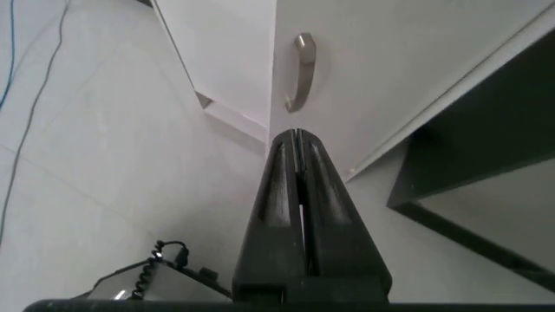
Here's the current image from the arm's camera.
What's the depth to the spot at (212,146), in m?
approx. 1.03 m
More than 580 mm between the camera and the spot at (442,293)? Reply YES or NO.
YES
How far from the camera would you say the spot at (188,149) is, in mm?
approx. 1029 mm
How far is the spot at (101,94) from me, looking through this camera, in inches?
approx. 42 in
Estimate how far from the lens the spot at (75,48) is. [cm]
approx. 113 cm
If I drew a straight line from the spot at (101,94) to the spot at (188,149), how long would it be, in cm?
approx. 41 cm
